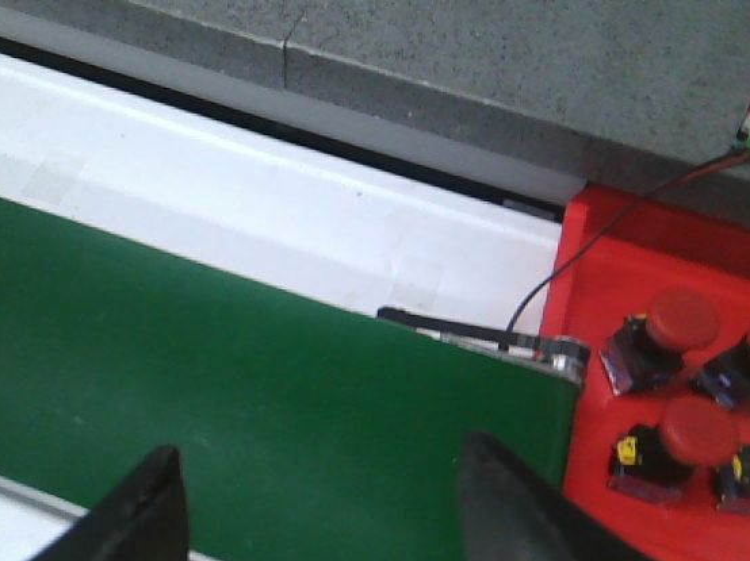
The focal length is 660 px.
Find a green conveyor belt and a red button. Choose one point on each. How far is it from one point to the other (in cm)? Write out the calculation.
Green conveyor belt: pixel (56, 348), depth ≈ 35.3 cm
Red button: pixel (696, 431), depth ≈ 33.3 cm
Gap across the image ≈ 32.7 cm
Depth gap = 35.3 − 33.3 = 2.0 cm
Distance = √(gap across the image² + depth gap²) = √(32.7² + 2.0²) = 32.8 cm
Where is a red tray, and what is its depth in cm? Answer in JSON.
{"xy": [666, 246], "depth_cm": 47.3}
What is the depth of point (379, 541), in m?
0.310
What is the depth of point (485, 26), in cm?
45.2
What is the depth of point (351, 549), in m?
0.308
